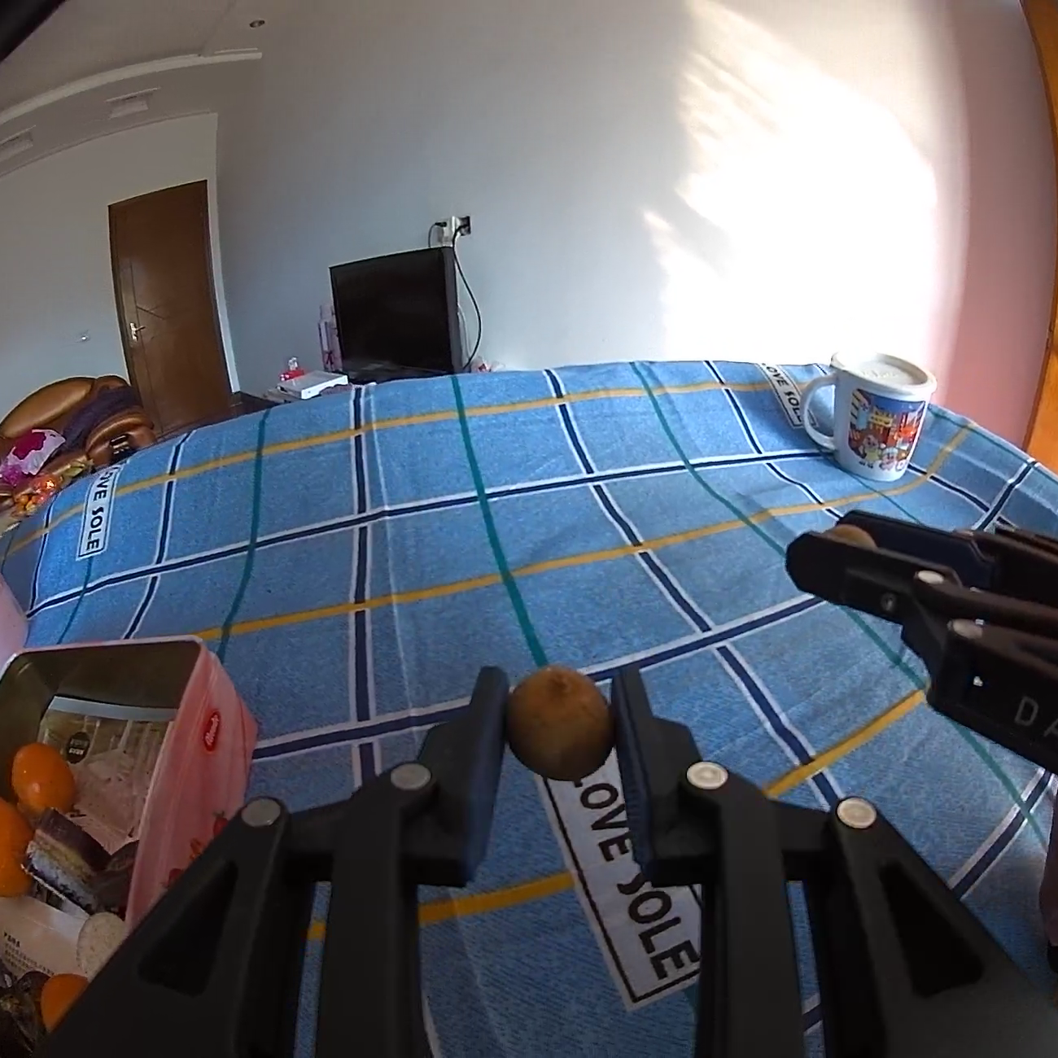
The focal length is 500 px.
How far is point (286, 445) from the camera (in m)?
0.316
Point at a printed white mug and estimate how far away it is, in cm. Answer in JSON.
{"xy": [882, 395], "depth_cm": 31.7}
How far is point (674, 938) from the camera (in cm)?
11.2
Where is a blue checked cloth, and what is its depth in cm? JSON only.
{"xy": [358, 548], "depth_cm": 27.9}
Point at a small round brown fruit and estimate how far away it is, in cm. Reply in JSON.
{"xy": [557, 714], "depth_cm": 10.3}
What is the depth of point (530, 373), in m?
0.382
